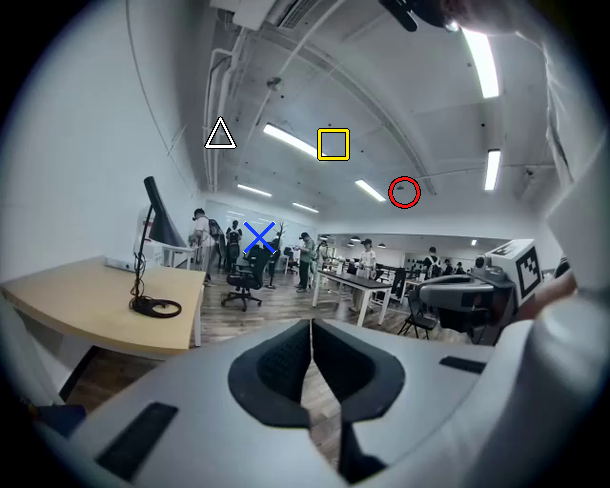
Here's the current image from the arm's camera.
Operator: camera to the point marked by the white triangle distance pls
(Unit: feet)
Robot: The point marked by the white triangle sits about 5.7 ft away.
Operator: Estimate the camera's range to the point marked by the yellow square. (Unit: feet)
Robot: Maybe 10.0 ft.
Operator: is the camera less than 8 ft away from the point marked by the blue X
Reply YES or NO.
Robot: NO.
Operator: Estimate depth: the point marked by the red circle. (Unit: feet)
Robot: Its depth is about 14.0 ft.
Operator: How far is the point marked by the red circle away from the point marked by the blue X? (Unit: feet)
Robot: About 18.5 ft apart.
